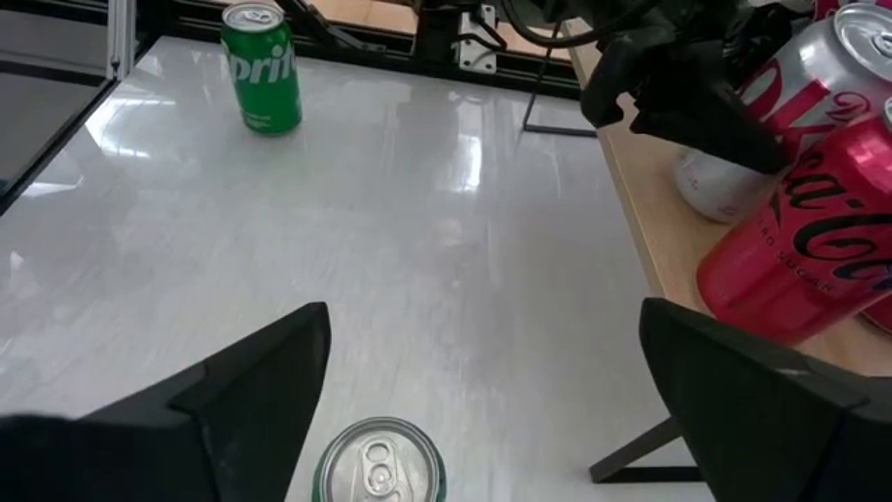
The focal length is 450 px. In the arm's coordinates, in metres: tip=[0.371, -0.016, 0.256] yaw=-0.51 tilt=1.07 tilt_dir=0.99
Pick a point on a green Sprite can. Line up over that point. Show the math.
Green Sprite can: pixel (379, 462)
Where the gripper would land: (429, 481)
Gap right in the picture ≈ -0.024 m
Gap up in the picture ≈ 0.006 m
Picture right, in the arm's axes = (cos(yaw), sin(yaw)) = (cos(-0.51), sin(-0.51)) = (0.873, -0.488)
Picture up, in the arm's axes = (-sin(yaw), cos(yaw)) = (0.488, 0.873)
Move = gap right · picture right + gap up · picture up = -0.024 · (0.873, -0.488) + 0.006 · (0.488, 0.873) = (-0.018, 0.017) m
Goal = tip + move = (0.371, -0.016) + (-0.018, 0.017) = (0.353, 0.001) m
Distance to move = √((-0.018)² + 0.017²) = 0.025 m
Lined up before the move (within 0.02 m)? 0.025 ≥ 0.02, so no
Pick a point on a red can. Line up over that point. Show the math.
Red can: pixel (795, 271)
Where the gripper would land: (429, 481)
Gap right in the picture ≈ 0.156 m
Gap up in the picture ≈ 0.069 m
Picture right, in the arm's axes = (cos(yaw), sin(yaw)) = (cos(-0.51), sin(-0.51)) = (0.873, -0.488)
Picture up, in the arm's axes = (-sin(yaw), cos(yaw)) = (0.488, 0.873)
Move = gap right · picture right + gap up · picture up = 0.156 · (0.873, -0.488) + 0.069 · (0.488, 0.873) = (0.170, -0.016) m
Goal = tip + move = (0.371, -0.016) + (0.170, -0.016) = (0.541, -0.032) m
Distance to move = √(0.170² + (-0.016)²) = 0.171 m
Lined up before the move (within 0.02 m)? 0.171 ≥ 0.02, so no
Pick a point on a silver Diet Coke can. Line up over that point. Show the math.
Silver Diet Coke can: pixel (823, 82)
Where the gripper would land: (429, 481)
Gap right in the picture ≈ 0.173 m
Gap up in the picture ≈ 0.145 m
Picture right, in the arm's axes = (cos(yaw), sin(yaw)) = (cos(-0.51), sin(-0.51)) = (0.873, -0.488)
Picture up, in the arm's axes = (-sin(yaw), cos(yaw)) = (0.488, 0.873)
Move = gap right · picture right + gap up · picture up = 0.173 · (0.873, -0.488) + 0.145 · (0.488, 0.873) = (0.222, 0.042) m
Goal = tip + move = (0.371, -0.016) + (0.222, 0.042) = (0.593, 0.026) m
Distance to move = √(0.222² + 0.042²) = 0.226 m
Lined up before the move (within 0.02 m)? 0.226 ≥ 0.02, so no
